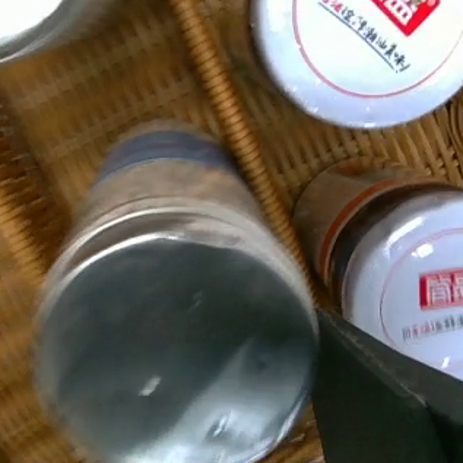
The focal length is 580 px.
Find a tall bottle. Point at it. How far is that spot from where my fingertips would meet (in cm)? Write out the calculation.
Where the fingertips would meet: at (140, 320), depth ≈ 14.9 cm
Tall bottle: at (174, 374), depth ≈ 11.3 cm
Forward = object depth - fingertip depth = 11.3 - 14.9 = -3.6 cm
Right of the fingertips ≈ 0.8 cm
Down from the fingertips ≈ 0.7 cm
Straight-line distance = sqrt(forward^2 + right^2 + down^2) = sqrt((-3.6)^2 + 0.8^2 + 0.7^2) = 3.8 cm
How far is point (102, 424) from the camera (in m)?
0.117
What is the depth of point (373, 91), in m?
0.149
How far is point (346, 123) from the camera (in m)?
0.152
